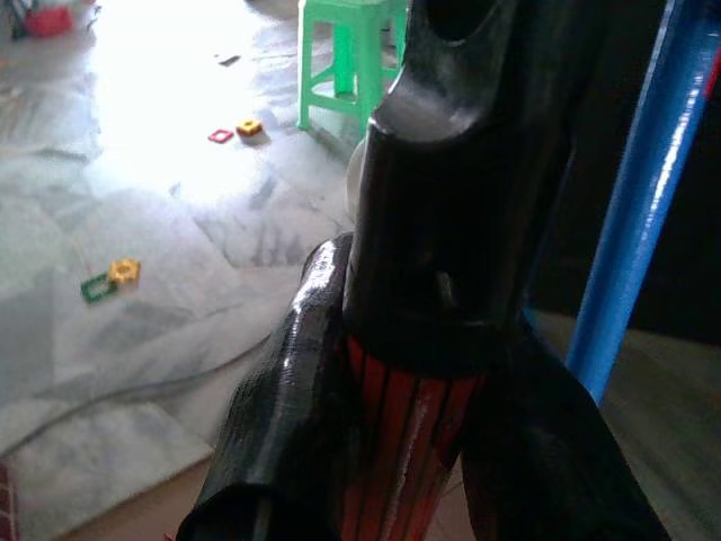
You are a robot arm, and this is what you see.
How far off is the point at [184, 220] from whoever took this picture (metres)? Just the number.
1.218
Judging from the image, how far is the point at [184, 220] from the point at [434, 475] (metres)? Just the number.
1.256
Say how far the point at [170, 291] is from the point at [479, 476]. (Unit: metres) Just the number.
1.089
Compute the depth of the point at [434, 475] in camera coordinates. (Unit: metres) Just the number.
0.074
how far is the point at [350, 23] from the point at [330, 373] in real life
(Unit: metres) Just the number.
1.420
What distance separates the point at [350, 23] from the camera (metres)? Just the number.
1.291
The point at [479, 476] — depth (metres)? Just the number.
0.062
